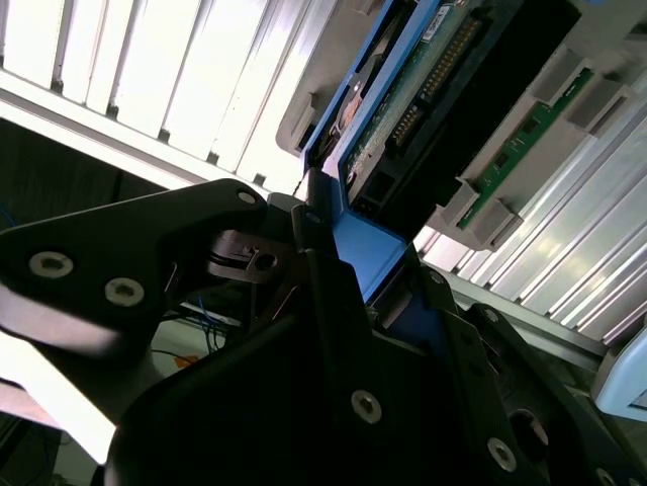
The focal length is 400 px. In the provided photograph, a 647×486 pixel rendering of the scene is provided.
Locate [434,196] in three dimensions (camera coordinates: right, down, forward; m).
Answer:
(0.033, -0.013, 0.119)

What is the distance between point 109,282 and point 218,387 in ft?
0.084

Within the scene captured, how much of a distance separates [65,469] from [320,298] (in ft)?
7.076

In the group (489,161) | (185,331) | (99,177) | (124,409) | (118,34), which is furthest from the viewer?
(185,331)

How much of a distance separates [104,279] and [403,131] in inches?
3.38

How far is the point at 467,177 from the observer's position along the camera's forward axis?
0.317 metres

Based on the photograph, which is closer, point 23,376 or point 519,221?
point 23,376

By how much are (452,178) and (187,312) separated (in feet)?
4.149

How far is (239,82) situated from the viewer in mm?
287

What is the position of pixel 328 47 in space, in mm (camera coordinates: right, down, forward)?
(4, -132, 270)

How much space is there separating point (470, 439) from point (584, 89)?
0.302 m

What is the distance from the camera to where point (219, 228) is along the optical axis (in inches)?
3.86

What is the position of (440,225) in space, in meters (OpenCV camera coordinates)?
(0.100, -0.013, 0.339)

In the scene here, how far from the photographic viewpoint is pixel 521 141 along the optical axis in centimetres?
28.9

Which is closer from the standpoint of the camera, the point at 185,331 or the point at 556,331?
the point at 556,331

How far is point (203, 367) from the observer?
67 millimetres

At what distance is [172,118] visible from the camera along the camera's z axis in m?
0.300

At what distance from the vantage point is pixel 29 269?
63mm

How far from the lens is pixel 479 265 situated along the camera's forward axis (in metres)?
0.372

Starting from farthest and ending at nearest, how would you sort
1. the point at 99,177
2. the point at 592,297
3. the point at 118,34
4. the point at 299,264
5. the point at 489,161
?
the point at 99,177
the point at 592,297
the point at 489,161
the point at 118,34
the point at 299,264

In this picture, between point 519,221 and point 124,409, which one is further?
point 519,221

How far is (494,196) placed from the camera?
32.7cm

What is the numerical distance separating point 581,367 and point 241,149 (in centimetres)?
42.9
